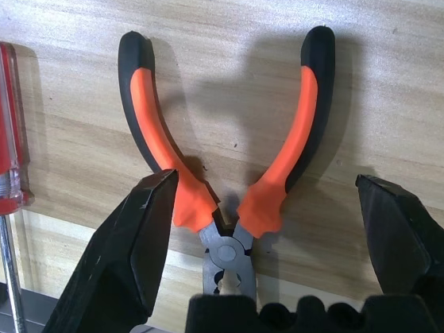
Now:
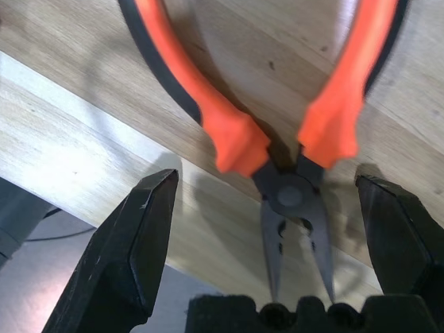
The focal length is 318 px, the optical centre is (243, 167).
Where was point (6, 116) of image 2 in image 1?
[50, 254]
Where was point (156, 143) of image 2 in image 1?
hidden
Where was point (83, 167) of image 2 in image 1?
hidden
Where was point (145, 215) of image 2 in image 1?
on the gripper
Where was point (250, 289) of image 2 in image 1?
out of view
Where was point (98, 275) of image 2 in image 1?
on the gripper
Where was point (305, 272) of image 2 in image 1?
hidden
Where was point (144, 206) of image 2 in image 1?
on the gripper
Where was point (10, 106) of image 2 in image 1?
[51, 246]
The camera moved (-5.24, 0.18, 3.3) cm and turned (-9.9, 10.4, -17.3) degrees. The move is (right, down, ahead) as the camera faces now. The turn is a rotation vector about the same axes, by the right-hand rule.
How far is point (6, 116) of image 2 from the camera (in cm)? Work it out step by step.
Same point in image 1: (50, 254)
Lens distortion: small
Without the rotation = (50, 254) rotated by (9.9, -10.4, 17.3) degrees = (-47, 128)
Parallax in x = -47 - 6 = -53 px
Pixels from centre = -47 - 243 = -290 px
Depth = (focal length * move right - pixels from centre * move ahead) / parallax = (318 * (-5.24) - (-290) * 3.3) / (-53) = (-1666.32 - (-957)) / (-53) = -709.32 / (-53) = 13.4 cm
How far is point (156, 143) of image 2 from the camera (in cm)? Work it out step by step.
Same point in image 1: hidden, so can't triangulate
Depth: about 13.2 cm
